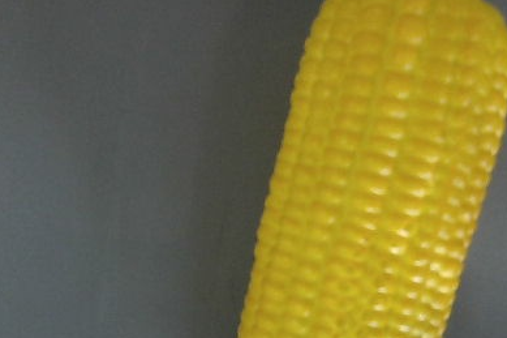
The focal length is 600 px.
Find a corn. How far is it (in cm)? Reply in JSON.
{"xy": [402, 99], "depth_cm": 12.7}
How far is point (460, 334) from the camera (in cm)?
17.7
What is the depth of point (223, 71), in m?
0.168
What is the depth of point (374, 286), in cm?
13.0
